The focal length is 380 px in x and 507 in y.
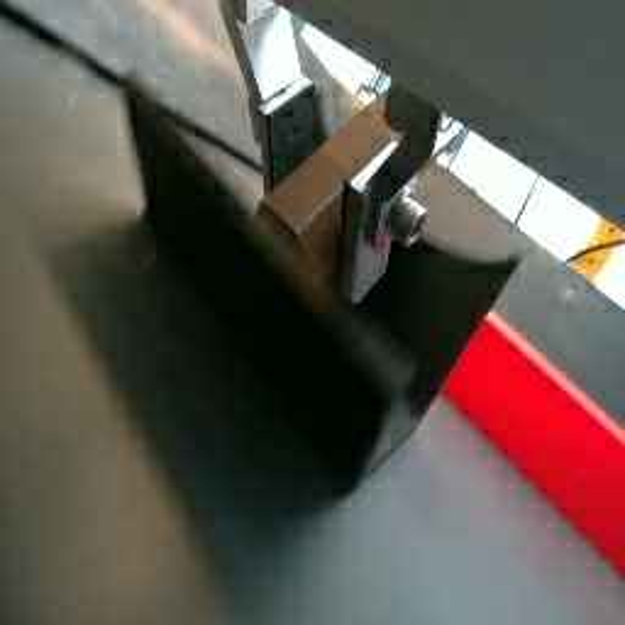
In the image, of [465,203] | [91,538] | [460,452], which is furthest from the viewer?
[465,203]

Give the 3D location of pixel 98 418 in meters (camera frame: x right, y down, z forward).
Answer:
(-0.042, 0.016, 0.077)

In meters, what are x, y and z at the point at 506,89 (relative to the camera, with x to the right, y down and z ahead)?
(0.033, -0.027, 0.061)

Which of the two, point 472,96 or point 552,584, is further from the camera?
point 552,584

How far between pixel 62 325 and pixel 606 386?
1.955 ft

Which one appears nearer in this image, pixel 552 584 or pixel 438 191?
pixel 552 584

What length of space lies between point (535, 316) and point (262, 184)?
0.400 m

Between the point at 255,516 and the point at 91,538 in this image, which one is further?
the point at 255,516

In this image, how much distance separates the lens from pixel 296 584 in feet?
0.257

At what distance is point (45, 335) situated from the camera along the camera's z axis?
0.083 meters

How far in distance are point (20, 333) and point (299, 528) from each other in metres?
0.069

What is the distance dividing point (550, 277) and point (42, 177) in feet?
1.929

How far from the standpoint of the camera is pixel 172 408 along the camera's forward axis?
9.1cm

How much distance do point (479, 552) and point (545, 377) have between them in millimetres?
137

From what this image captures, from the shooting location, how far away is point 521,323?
0.529 meters

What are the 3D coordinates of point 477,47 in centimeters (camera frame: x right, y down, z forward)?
(2.8, -3.3, 6.2)

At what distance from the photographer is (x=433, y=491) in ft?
0.481

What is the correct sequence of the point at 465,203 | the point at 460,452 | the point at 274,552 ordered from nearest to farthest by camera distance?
the point at 274,552 → the point at 460,452 → the point at 465,203

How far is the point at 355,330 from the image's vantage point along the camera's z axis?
0.279 feet

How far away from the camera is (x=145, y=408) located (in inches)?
3.39

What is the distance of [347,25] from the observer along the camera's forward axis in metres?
0.079

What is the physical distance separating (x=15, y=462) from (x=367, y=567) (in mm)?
77

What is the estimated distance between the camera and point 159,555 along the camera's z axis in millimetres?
65
